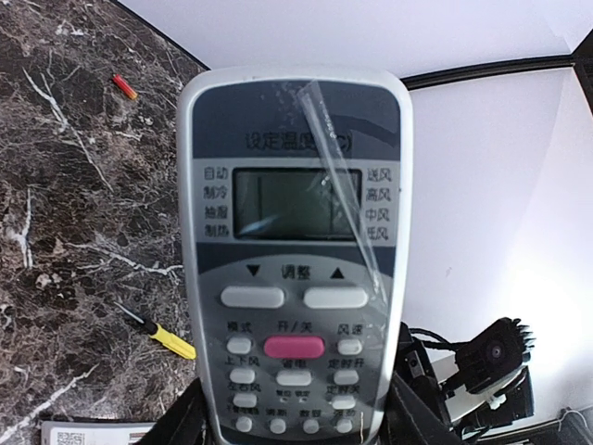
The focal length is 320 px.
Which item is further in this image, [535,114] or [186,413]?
[535,114]

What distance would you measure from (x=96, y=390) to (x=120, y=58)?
398 mm

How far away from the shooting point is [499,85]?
27.02 inches

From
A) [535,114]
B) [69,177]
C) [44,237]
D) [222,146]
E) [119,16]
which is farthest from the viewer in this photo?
[535,114]

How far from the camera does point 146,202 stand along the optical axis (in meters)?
0.370

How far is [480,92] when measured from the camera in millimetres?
708

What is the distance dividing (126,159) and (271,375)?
0.350 metres

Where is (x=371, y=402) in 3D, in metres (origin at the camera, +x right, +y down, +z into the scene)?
(0.023, 0.050, 0.077)

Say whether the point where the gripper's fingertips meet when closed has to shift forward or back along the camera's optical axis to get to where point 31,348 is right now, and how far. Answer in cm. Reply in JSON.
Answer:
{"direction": "forward", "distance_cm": 10.1}

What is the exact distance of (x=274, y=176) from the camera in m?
0.067

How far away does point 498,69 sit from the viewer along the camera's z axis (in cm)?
66.9

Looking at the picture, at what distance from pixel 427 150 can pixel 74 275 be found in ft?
2.605

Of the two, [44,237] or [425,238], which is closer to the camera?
[44,237]

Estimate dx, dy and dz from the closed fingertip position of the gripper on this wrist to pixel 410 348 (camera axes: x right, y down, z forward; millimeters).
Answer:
(93, 43, 132)

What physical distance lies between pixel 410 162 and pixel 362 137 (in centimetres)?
1.3

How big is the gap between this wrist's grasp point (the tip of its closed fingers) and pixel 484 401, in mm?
217

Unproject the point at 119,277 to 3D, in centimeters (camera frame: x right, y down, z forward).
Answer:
(-18.3, 5.9, 30.9)

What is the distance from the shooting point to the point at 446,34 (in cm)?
56.6

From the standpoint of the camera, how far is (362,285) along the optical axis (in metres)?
0.070

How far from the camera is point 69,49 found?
0.866 ft

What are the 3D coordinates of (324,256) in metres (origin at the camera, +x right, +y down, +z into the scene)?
(0.008, 0.007, 0.069)

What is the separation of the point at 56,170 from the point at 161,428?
0.955ft

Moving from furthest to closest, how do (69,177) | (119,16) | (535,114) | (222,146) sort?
(535,114) > (119,16) > (69,177) > (222,146)

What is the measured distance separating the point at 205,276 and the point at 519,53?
966 mm

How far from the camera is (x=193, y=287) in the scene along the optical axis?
73 mm

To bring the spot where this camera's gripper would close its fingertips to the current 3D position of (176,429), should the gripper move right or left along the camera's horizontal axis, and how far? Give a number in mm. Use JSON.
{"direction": "left", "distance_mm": 29}

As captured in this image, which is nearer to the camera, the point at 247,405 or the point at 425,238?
the point at 247,405
